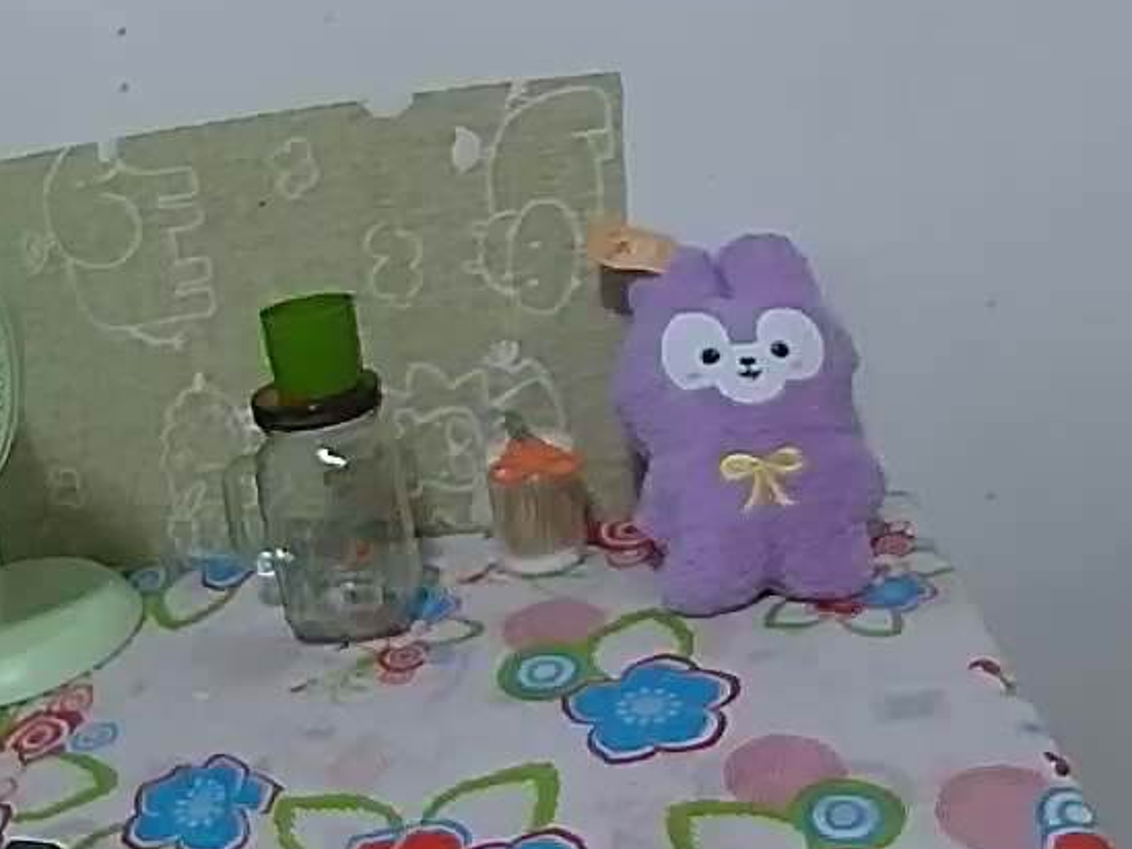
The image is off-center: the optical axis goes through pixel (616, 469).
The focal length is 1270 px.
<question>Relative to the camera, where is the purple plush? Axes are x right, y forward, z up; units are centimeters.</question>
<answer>(8.2, 67.5, 0.6)</answer>
